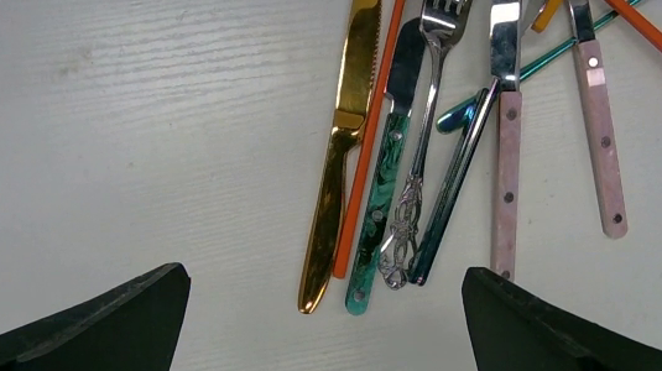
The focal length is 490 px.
Q: After a quarter turn clockwise of the image, which of the pink-handled knife seen at [505, 176] or the silver fork seen at [433, 90] lies closer to the left edge?
[A] the silver fork
[B] the pink-handled knife
A: [B]
Q: To touch the gold knife seen at [342, 152] and then the pink-handled knife seen at [505, 176], should the gripper travel to the left or right?
[A] left
[B] right
A: [B]
Q: If a cover slid in from the right edge of the image, would the gold knife seen at [342, 152] be hidden after or before the pink-handled knife seen at [505, 176]?
[A] after
[B] before
A: [A]
Q: Would shifting the gripper to the left, as the camera sees it, shrink its sideways misalignment with the silver fork seen at [433, 90]?
[A] no
[B] yes
A: [A]
